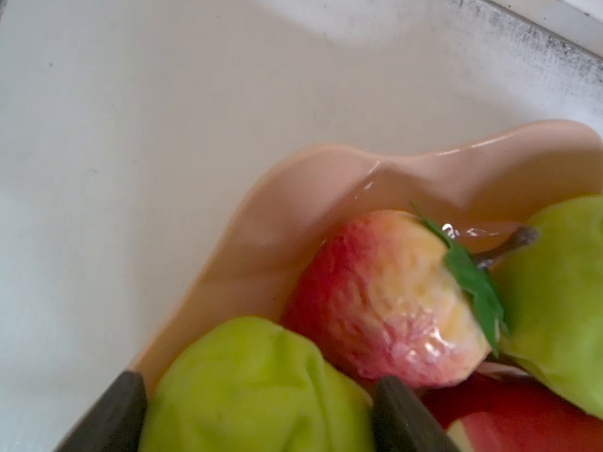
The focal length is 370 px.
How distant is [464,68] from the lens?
0.194m

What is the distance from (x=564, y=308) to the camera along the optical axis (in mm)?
112

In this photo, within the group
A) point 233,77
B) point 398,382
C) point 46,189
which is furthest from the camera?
point 233,77

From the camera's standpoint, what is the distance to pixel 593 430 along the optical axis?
0.401 feet

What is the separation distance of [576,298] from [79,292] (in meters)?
0.166

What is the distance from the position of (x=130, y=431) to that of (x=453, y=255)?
95 millimetres

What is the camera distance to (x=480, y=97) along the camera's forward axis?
197 millimetres

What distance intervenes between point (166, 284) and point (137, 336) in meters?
0.022

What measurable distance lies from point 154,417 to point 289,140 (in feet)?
0.386

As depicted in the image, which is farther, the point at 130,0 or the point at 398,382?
the point at 130,0

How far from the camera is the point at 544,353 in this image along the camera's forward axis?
0.116 m

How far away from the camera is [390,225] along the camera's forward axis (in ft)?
0.387

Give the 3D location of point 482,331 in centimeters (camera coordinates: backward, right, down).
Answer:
(-11.6, 5.1, 2.7)

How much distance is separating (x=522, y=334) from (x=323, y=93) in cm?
11.5

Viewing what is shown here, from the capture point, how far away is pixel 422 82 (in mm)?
187

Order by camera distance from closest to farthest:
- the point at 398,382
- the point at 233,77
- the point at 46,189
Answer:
the point at 398,382
the point at 46,189
the point at 233,77

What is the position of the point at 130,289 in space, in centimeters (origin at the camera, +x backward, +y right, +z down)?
(-15.0, -7.1, 2.4)

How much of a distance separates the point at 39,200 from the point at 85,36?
0.065 metres

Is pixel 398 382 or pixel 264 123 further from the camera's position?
pixel 264 123

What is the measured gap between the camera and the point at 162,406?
79 mm

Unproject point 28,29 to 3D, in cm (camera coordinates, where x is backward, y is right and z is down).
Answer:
(-13.1, -11.0, -7.4)

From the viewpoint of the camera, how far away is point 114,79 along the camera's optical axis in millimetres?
143
